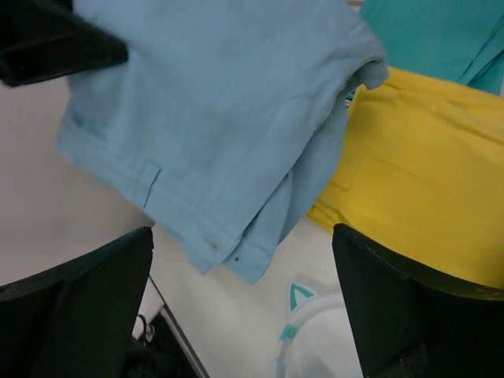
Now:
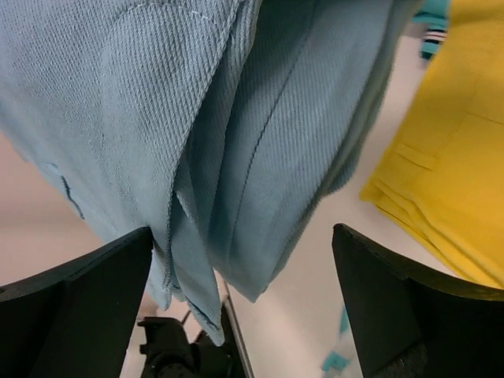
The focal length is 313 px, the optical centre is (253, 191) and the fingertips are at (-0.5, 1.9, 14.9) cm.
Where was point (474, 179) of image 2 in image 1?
[374, 196]
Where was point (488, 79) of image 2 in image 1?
[381, 136]
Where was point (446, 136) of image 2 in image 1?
[355, 169]
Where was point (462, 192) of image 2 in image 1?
[368, 204]
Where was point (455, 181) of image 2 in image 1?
[363, 198]
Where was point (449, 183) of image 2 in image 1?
[359, 199]
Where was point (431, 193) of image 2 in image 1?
[349, 205]
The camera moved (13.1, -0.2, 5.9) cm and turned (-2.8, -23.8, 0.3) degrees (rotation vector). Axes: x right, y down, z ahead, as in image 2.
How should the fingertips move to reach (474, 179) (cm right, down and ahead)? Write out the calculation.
Match in image 1: (374, 196)
Lens distortion: small
Without the rotation = (374, 196) rotated by (2.8, 23.8, -0.3) degrees = (565, 178)
Parallax in x = 565 - 474 = 91 px
Pixels from centre = 565 - 253 = 312 px
Depth = (focal length × move right - pixels from centre × move ahead) / parallax = (313 × 13.1 - 312 × 5.9) / 91 = (4100.3 - 1840.8) / 91 = 2259.5 / 91 = 24.8 cm
Right of the camera ≈ 17.8 cm
Down from the camera ≈ -1.0 cm
Offset = (right, down, depth) - fingertips = (17.8, -1.0, 24.8) - (-0.5, 1.9, 14.9) = (18.3, -2.9, 9.9) cm
Between the fingers? no
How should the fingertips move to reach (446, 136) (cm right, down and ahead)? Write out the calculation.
Match in image 1: (355, 169)
Lens distortion: small
Without the rotation = (355, 169) rotated by (2.8, 23.8, -0.3) degrees = (534, 144)
Parallax in x = 534 - 446 = 88 px
Pixels from centre = 534 - 253 = 281 px
Depth = (focal length × move right - pixels from centre × move ahead) / parallax = (313 × 13.1 - 281 × 5.9) / 88 = (4100.3 - 1657.9) / 88 = 2442.4 / 88 = 27.8 cm
Right of the camera ≈ 17.4 cm
Down from the camera ≈ -4.9 cm
Offset = (right, down, depth) - fingertips = (17.4, -4.9, 27.8) - (-0.5, 1.9, 14.9) = (17.9, -6.8, 12.9) cm
Between the fingers? no
